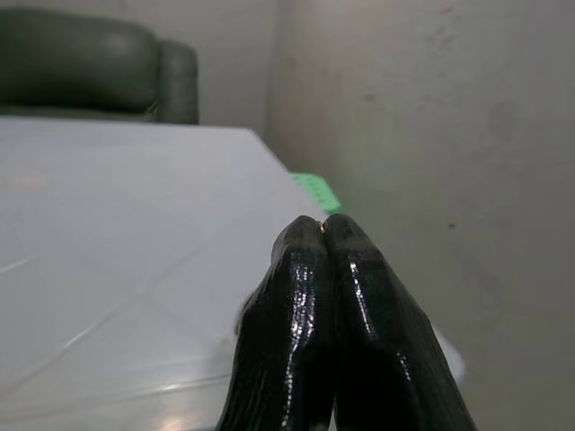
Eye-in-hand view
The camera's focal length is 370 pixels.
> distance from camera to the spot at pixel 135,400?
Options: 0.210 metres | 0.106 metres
0.210 metres
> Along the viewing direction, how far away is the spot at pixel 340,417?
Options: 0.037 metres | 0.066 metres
0.066 metres
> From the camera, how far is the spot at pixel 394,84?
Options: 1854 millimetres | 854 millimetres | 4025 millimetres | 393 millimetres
854 millimetres
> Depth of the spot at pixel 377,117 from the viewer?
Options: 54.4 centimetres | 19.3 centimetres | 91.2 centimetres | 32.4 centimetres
91.2 centimetres
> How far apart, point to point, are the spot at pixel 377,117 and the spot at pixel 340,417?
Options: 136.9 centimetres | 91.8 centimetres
91.8 centimetres
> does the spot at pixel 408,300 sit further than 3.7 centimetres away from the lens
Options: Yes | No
Yes
